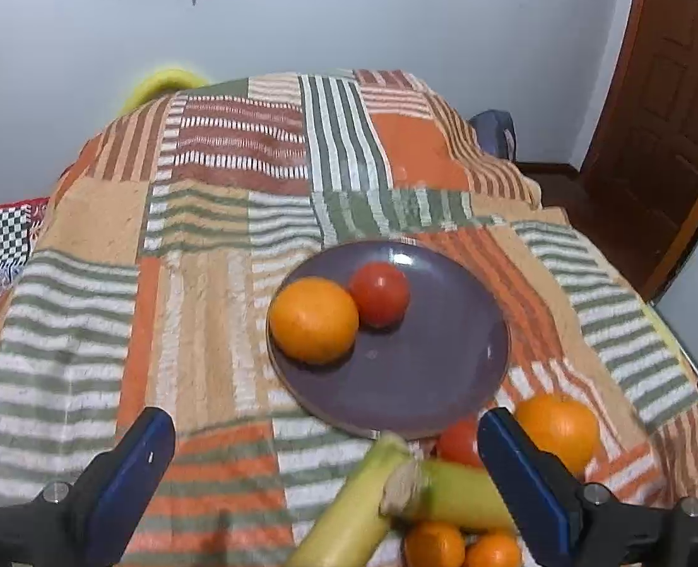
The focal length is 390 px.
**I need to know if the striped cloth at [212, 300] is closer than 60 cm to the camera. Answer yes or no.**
Yes.

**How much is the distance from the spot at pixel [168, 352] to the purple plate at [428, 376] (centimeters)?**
About 20.6 cm.

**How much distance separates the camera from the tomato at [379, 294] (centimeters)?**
About 29.2 cm.

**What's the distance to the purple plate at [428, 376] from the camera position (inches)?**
About 11.3 in.

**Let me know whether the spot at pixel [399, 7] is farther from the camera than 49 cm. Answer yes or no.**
Yes.

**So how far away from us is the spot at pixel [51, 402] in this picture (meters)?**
About 0.218 m.

